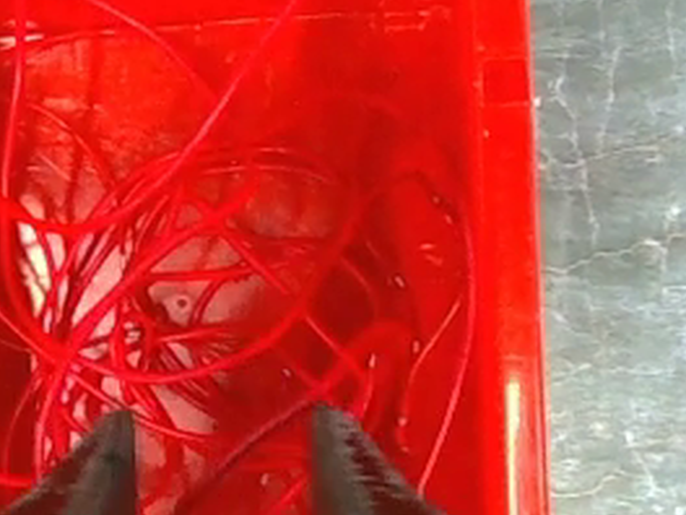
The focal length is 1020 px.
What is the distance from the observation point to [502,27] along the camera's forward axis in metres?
0.163

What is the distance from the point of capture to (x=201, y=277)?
0.753ft

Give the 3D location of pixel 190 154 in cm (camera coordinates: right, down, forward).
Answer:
(-3.2, -2.2, 21.5)

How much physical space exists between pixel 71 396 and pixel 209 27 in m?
0.088

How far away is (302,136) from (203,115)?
0.023 m

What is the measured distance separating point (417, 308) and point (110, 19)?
91 mm

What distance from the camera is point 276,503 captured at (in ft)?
0.764

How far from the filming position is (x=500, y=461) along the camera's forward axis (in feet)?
0.546

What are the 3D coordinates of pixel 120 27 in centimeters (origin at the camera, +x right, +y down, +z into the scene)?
(-4.9, -5.1, 22.4)

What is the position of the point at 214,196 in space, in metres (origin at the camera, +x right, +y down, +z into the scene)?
(-0.029, -0.014, 0.231)

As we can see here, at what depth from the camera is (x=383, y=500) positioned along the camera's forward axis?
0.359ft

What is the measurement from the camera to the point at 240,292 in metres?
0.233

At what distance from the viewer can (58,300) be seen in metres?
0.225

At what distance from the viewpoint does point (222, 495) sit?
9.14 inches

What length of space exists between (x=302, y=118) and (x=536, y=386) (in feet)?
0.307

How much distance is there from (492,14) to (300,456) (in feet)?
0.376

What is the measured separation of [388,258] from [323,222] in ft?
0.056

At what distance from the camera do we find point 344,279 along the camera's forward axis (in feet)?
0.768
